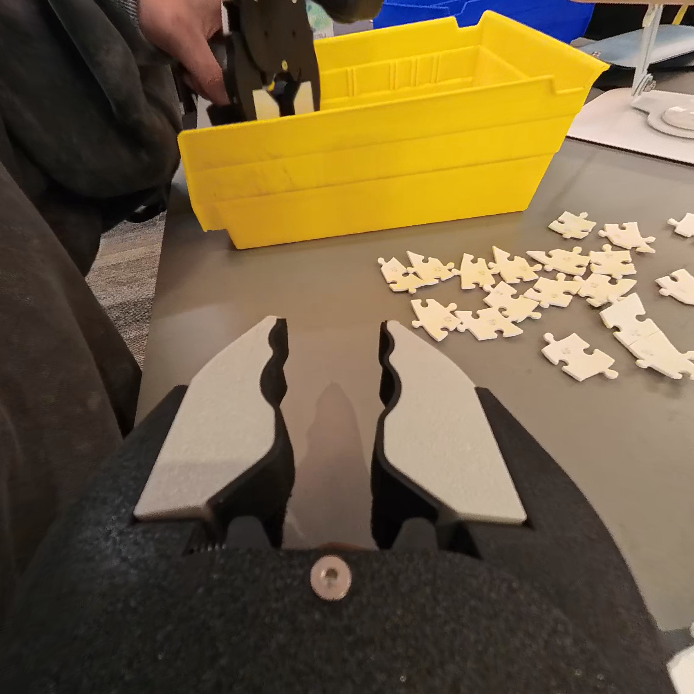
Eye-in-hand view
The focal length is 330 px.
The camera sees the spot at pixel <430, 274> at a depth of 0.260m.
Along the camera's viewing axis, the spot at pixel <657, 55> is 0.440m out.
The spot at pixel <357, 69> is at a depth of 0.362m.
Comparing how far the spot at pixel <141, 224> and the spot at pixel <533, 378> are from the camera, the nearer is the spot at pixel <533, 378>.
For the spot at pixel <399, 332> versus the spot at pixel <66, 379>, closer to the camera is the spot at pixel <399, 332>.
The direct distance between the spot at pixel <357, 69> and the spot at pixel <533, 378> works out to 0.372m.
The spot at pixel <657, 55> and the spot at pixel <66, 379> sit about 0.715m from each other.
